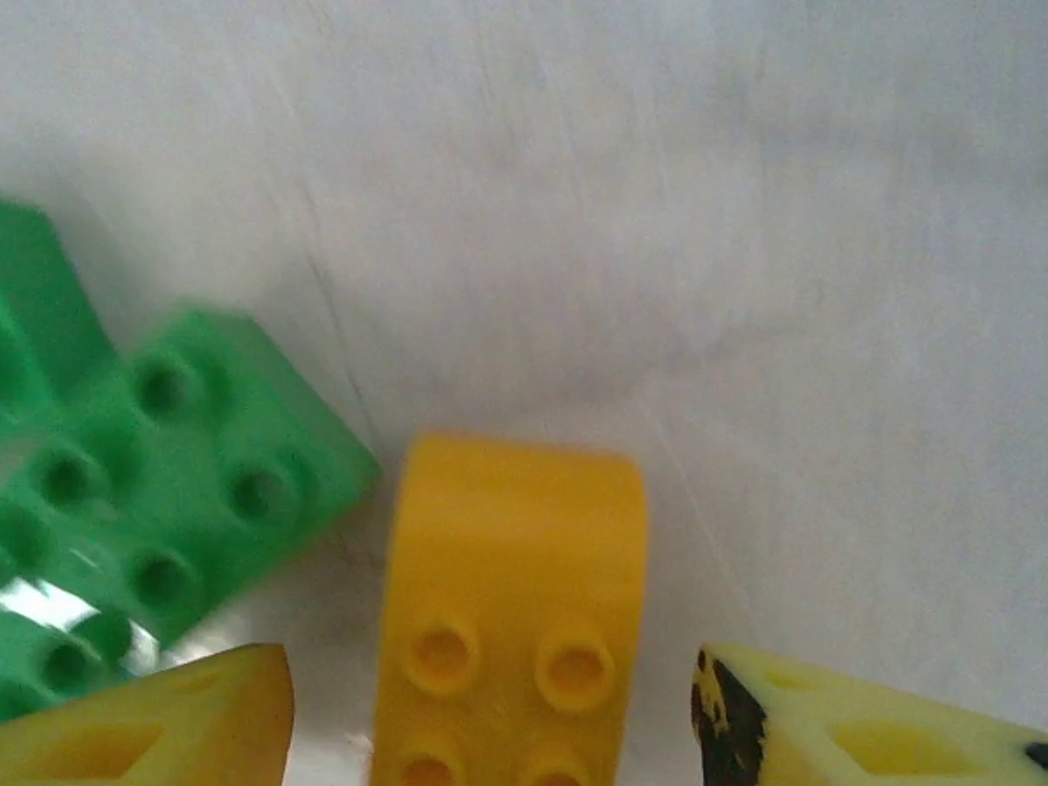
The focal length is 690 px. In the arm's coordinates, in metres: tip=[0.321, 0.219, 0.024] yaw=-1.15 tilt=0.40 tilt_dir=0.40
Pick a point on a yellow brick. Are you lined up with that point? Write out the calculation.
Yellow brick: pixel (515, 646)
Where the gripper would land: (490, 680)
Error right in the image ≈ 0.003 m
Error up in the image ≈ 0.009 m
Image right, in the arm's axes = (cos(yaw), sin(yaw)) = (cos(-1.15), sin(-1.15)) = (0.408, -0.913)
Image up, in the arm's axes = (-sin(yaw), cos(yaw)) = (0.913, 0.408)
Move = error right × image right + error up × image up = 0.003 × (0.408, -0.913) + 0.009 × (0.913, 0.408) = (0.009, 0.001) m
New position = tip + move = (0.321, 0.219) + (0.009, 0.001) = (0.330, 0.220) m
Length of the move = √(0.009² + 0.001²) = 0.009 m
Lined up (within 0.02 m)? 0.009 < 0.02, so yes
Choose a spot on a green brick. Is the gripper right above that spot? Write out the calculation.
Green brick: pixel (156, 489)
Where the gripper would land: (490, 680)
Error right in the image ≈ -0.040 m
Error up in the image ≈ 0.028 m
Image right, in the arm's axes = (cos(yaw), sin(yaw)) = (cos(-1.15), sin(-1.15)) = (0.408, -0.913)
Image up, in the arm's axes = (-sin(yaw), cos(yaw)) = (0.913, 0.408)
Move = error right × image right + error up × image up = -0.040 × (0.408, -0.913) + 0.028 × (0.913, 0.408) = (0.009, 0.048) m
New position = tip + move = (0.321, 0.219) + (0.009, 0.048) = (0.330, 0.267) m
Length of the move = √(0.009² + 0.048²) = 0.049 m
Lined up (within 0.02 m)? 0.049 ≥ 0.02, so no
